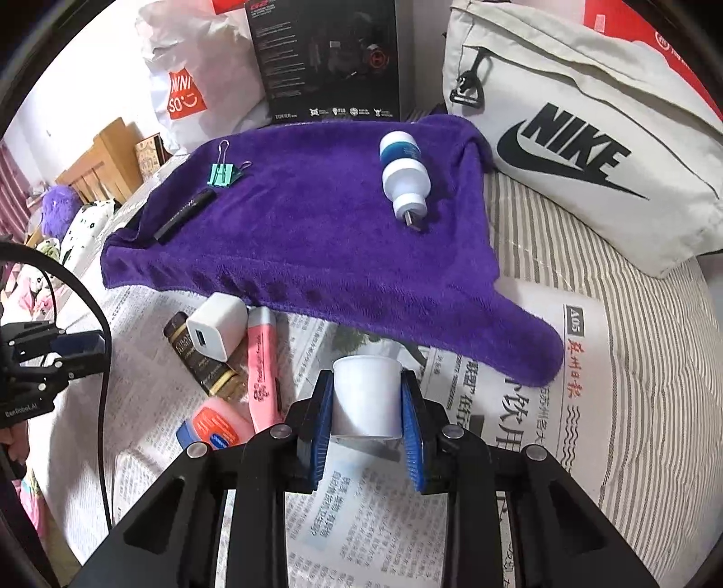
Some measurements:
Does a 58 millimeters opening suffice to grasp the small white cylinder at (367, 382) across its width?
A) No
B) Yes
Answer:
B) Yes
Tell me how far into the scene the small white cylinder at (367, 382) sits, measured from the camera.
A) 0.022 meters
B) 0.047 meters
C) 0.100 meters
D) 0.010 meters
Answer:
C) 0.100 meters
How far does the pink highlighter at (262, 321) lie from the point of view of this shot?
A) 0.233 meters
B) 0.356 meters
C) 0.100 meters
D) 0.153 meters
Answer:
D) 0.153 meters
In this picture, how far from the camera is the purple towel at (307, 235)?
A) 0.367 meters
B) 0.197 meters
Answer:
B) 0.197 meters
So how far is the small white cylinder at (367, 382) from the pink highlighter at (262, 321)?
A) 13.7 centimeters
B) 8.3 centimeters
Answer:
B) 8.3 centimeters
